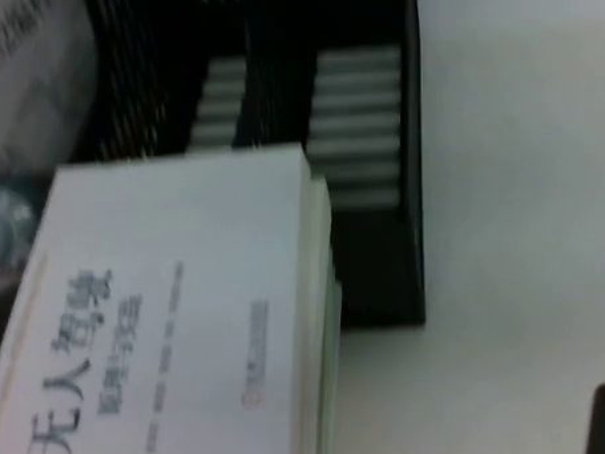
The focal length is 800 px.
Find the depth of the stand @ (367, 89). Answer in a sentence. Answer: I'd say 56cm.
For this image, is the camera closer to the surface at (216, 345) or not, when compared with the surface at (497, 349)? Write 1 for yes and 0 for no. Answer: 1
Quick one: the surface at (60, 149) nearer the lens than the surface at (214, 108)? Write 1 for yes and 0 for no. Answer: 1
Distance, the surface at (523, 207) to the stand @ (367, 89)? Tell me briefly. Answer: Straight line: 15cm.
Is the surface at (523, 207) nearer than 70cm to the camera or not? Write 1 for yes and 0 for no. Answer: 1
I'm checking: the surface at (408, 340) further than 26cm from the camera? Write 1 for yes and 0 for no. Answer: 1
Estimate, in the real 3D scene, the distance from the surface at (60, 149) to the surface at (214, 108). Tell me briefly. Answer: 12cm or so.
